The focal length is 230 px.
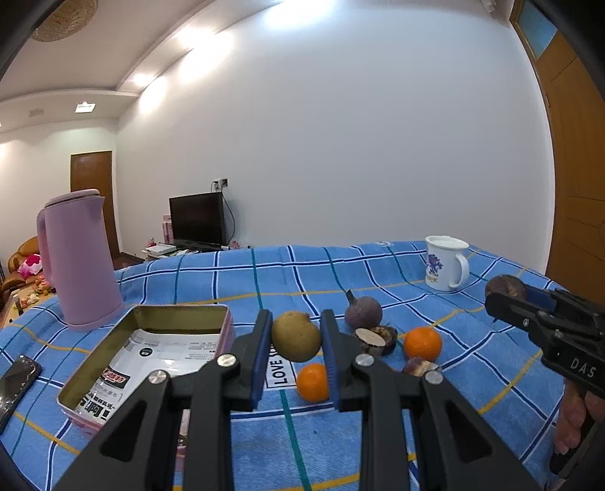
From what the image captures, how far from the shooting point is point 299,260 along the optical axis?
470 mm

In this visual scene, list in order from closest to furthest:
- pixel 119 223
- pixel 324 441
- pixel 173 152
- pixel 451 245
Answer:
pixel 324 441 → pixel 451 245 → pixel 173 152 → pixel 119 223

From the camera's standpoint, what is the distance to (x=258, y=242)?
1.82 m

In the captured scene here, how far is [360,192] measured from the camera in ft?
4.44

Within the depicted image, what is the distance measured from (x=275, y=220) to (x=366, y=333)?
1.52 meters

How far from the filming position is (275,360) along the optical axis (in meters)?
0.25

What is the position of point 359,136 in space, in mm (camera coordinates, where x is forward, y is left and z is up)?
(1254, -397, 759)

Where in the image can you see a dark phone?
(15,382)

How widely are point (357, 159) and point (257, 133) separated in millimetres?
804

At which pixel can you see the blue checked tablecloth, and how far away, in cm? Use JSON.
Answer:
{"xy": [378, 272], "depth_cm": 46.8}

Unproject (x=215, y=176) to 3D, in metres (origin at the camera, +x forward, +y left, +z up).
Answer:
(1.876, 0.714, 0.726)

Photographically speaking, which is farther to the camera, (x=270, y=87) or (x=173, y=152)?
(x=173, y=152)

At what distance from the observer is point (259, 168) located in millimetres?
1646

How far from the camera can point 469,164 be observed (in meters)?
0.97

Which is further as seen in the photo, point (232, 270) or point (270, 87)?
point (270, 87)

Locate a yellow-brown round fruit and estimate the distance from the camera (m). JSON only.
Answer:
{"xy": [296, 336], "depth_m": 0.104}

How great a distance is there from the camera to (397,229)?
1.30 meters

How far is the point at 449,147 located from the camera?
1008mm

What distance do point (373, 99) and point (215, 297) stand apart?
145.2 centimetres

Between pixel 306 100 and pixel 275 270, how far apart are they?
1437mm

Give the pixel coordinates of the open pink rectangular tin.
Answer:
[223,321]

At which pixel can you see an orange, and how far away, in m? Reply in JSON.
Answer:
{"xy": [312, 382], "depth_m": 0.183}
